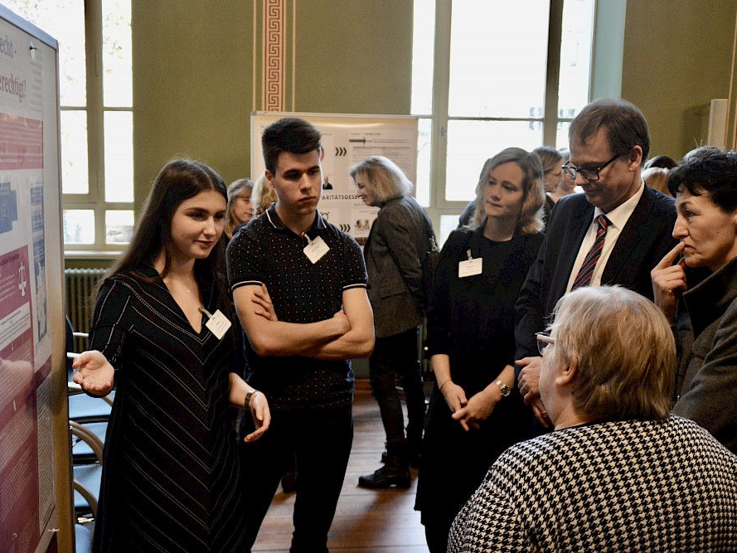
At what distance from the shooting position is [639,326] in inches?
44.4

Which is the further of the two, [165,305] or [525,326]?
[525,326]

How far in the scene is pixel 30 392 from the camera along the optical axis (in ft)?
3.97

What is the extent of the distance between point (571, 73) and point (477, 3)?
1.01 meters

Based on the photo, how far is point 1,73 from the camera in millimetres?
1037

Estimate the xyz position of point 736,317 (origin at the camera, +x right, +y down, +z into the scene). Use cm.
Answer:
(76, 9, 141)

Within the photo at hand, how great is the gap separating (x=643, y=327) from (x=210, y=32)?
15.0 ft

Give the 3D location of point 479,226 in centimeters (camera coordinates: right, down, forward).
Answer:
(40, -18, 243)

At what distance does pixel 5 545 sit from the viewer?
108 centimetres

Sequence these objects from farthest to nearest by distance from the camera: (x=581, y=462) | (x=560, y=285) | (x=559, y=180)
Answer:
(x=559, y=180) → (x=560, y=285) → (x=581, y=462)

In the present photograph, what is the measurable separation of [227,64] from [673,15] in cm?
349

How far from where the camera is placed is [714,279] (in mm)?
1530

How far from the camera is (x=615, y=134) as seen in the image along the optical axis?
189 cm

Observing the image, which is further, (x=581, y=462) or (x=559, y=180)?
(x=559, y=180)

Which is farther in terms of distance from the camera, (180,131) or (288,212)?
(180,131)

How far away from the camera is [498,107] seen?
5756 millimetres

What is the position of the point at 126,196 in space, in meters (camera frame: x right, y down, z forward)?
(-1.96, -0.65, 5.44)

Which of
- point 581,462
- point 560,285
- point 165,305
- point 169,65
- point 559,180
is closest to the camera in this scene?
point 581,462

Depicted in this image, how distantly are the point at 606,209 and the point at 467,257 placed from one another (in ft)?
1.79

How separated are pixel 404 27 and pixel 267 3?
1.05 metres

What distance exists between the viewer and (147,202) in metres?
1.74

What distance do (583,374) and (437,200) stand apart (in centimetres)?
468

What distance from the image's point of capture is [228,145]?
5.09m
